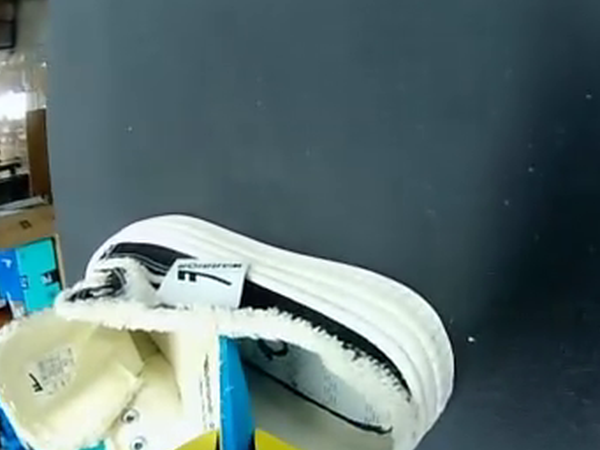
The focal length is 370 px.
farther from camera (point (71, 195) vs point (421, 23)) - point (71, 195)
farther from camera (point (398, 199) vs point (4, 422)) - point (4, 422)
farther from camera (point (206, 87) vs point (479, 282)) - point (206, 87)
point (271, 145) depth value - 17 centimeters
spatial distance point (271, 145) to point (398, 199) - 7 centimeters
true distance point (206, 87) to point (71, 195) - 29 centimeters
